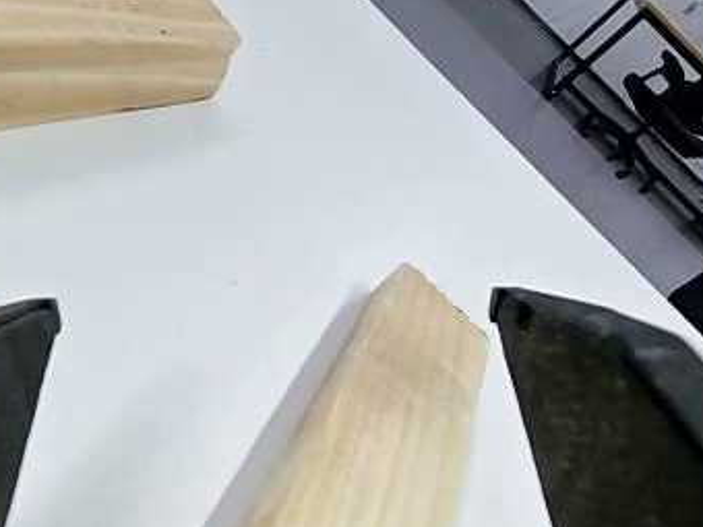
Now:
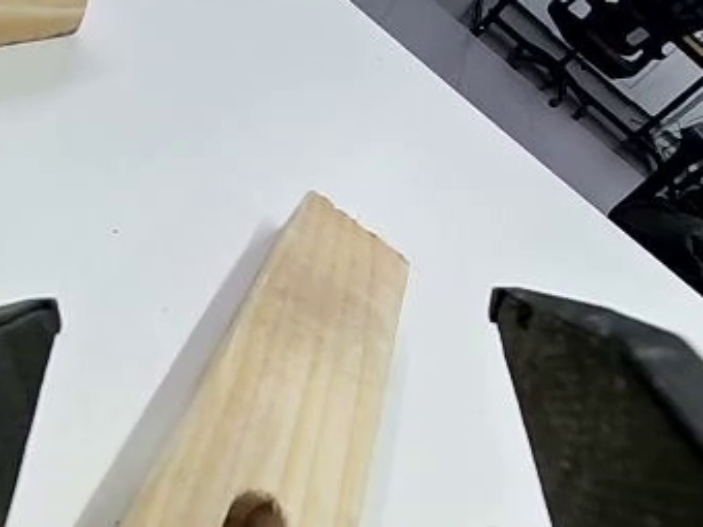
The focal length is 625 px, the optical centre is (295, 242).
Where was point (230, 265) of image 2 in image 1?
[327, 323]
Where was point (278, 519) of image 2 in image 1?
out of view
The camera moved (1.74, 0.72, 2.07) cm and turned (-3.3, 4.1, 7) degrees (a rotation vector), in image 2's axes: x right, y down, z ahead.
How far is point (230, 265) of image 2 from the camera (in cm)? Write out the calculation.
Match in image 1: (327, 323)
Lens distortion: small
Without the rotation = (327, 323) rotated by (3.3, -4.1, -7) degrees = (290, 285)
Shift in x = 290 − 230 = 60 px
Pixels from centre = 290 − 295 = -5 px
Depth = (focal length × move right − pixels from centre × move ahead) / shift = (625 × 1.74 − (-5) × 2.07) / 60 = (1087.5 − (-10.35)) / 60 = 1097.85 / 60 = 18.3 cm
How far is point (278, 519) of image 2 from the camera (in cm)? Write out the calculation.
Match in image 1: out of view, so can't triangulate
Depth by eye ≈ 11.5 cm
